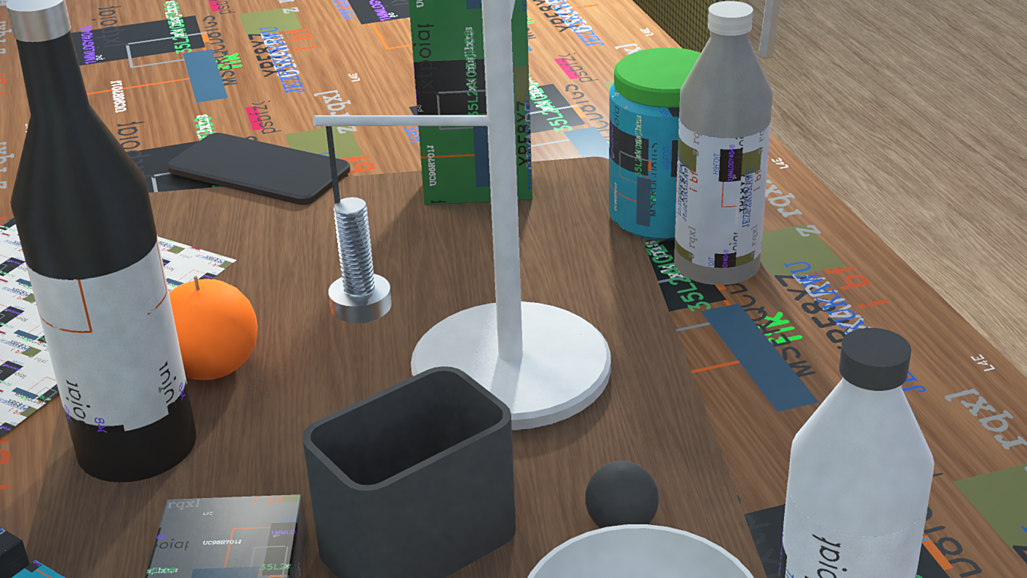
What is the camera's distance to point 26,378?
971mm

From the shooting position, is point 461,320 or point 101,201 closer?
point 101,201

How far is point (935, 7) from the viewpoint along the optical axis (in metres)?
3.333

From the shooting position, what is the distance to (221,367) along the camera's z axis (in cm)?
93.8

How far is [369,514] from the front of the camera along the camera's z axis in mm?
742

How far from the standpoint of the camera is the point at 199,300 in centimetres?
93.2

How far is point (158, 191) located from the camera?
3.926ft

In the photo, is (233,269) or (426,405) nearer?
(426,405)

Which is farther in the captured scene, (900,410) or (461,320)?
(461,320)

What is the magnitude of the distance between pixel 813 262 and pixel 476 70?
29.8cm

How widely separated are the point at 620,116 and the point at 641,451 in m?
0.287

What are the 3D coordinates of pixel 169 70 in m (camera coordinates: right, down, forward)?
(-0.344, -0.219, 1.409)

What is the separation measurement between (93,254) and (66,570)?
0.606ft

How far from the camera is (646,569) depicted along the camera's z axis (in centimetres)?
77.2

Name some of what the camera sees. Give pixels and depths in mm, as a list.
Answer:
- ball (621,495): 796 mm
- bottle (859,472): 628 mm

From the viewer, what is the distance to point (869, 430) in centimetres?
62.4

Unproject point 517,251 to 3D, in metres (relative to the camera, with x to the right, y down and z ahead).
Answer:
(0.003, -0.024, 0.904)

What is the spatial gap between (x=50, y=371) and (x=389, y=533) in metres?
0.348
